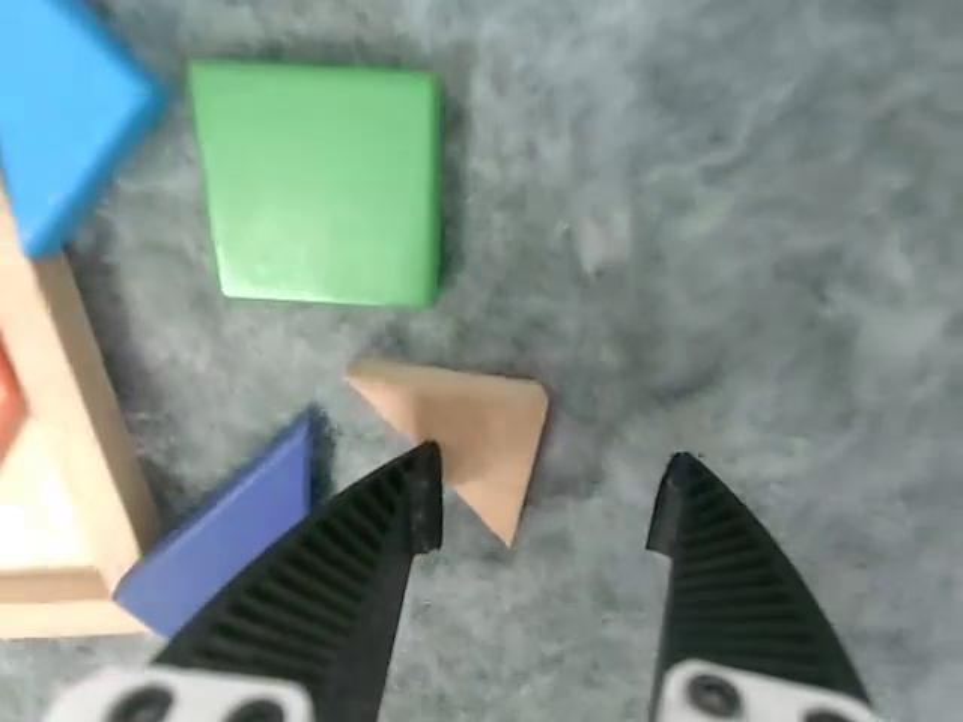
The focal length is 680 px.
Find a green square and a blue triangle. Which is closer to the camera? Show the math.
Green square: at (322, 157), depth ≈ 10.1 cm
Blue triangle: at (265, 500), depth ≈ 12.6 cm
Compare the depths: 10.1 < 12.6
Answer: green square
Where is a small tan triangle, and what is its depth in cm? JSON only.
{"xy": [486, 420], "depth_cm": 12.3}
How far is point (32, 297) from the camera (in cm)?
11.1
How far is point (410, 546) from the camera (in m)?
0.111
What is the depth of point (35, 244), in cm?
10.6
